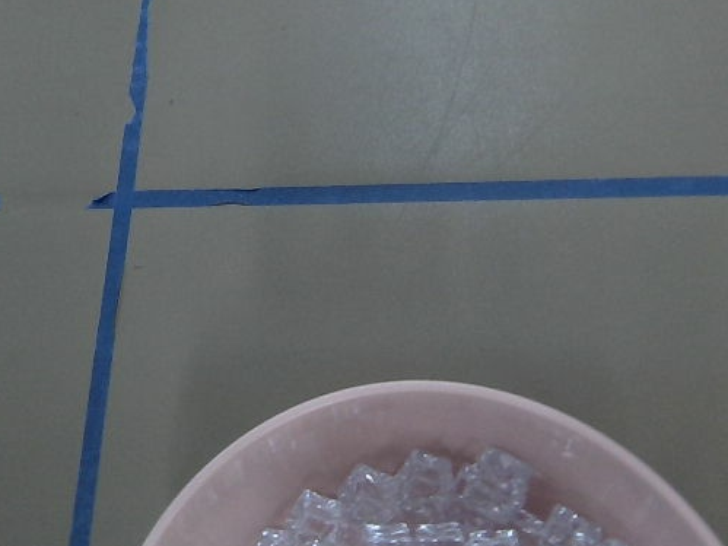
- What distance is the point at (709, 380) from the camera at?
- Maybe 31.1 centimetres.
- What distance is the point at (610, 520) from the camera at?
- Maybe 24.5 centimetres.
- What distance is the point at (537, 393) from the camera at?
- Maybe 31.4 centimetres.
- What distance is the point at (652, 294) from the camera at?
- Maybe 32.4 centimetres.
